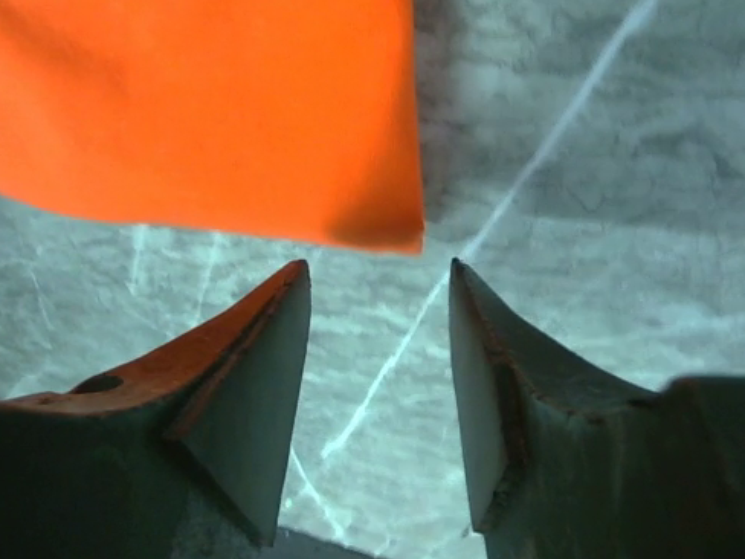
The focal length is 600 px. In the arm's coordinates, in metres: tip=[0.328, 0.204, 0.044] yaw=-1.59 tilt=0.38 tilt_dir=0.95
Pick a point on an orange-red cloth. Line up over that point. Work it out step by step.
Orange-red cloth: at (158, 29)
Spot straight below the gripper: (402, 225)
Offset right in the image: about -0.057 m
Offset up in the image: about 0.052 m
Image right, in the arm's axes = (cos(yaw), sin(yaw)) = (cos(-1.59), sin(-1.59)) = (-0.019, -1.000)
Image up, in the arm's axes = (-sin(yaw), cos(yaw)) = (1.000, -0.019)
Move = offset right * image right + offset up * image up = -0.057 * (-0.019, -1.000) + 0.052 * (1.000, -0.019) = (0.053, 0.056) m
Target = tip + move = (0.328, 0.204) + (0.053, 0.056) = (0.381, 0.260) m
Distance to move = sqrt(0.053^2 + 0.056^2) = 0.077 m
Already lined up (within 0.02 m)? 0.077 >= 0.02, so no
